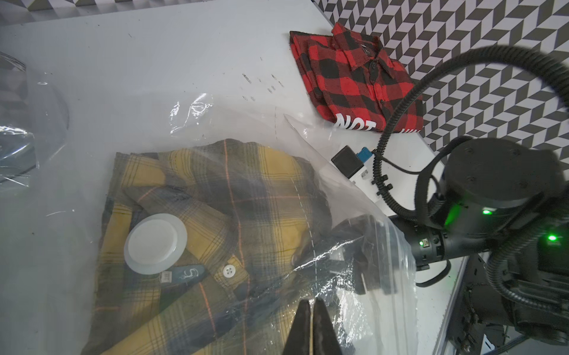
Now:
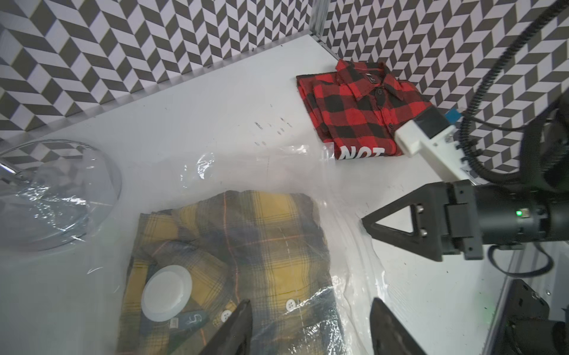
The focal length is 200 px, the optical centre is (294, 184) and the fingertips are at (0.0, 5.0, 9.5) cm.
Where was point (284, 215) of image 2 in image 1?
[289, 175]
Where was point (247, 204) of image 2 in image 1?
[252, 156]
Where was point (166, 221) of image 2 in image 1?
[150, 165]
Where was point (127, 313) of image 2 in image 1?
[106, 264]
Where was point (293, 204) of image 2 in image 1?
[297, 165]
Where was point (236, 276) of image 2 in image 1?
[238, 231]
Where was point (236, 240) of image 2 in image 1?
[241, 193]
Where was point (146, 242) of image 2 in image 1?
[127, 185]
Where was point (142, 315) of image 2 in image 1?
[126, 267]
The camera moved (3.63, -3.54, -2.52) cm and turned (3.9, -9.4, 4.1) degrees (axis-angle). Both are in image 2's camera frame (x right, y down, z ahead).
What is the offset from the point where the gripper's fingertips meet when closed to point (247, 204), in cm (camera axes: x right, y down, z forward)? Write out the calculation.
Same point in image 1: (252, 156)
Lens distortion: small, but non-square pixels can throw off triangulation
Estimated depth ≈ 26.1 cm
Right of the camera ≈ -6.1 cm
Down from the camera ≈ 2.4 cm
Offset = (right, down, depth) − fingertips = (-6.1, 2.4, 26.1) − (0.0, 5.0, 9.5) = (-6.1, -2.6, 16.6) cm
Between the fingers? no
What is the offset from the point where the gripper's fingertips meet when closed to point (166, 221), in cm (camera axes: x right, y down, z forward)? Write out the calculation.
Same point in image 1: (150, 165)
Lens distortion: small, but non-square pixels can throw off triangulation
Estimated depth ≈ 24.7 cm
Right of the camera ≈ -16.0 cm
Down from the camera ≈ 4.2 cm
Offset = (right, down, depth) − fingertips = (-16.0, 4.2, 24.7) − (0.0, 5.0, 9.5) = (-16.0, -0.8, 15.2) cm
Between the fingers? no
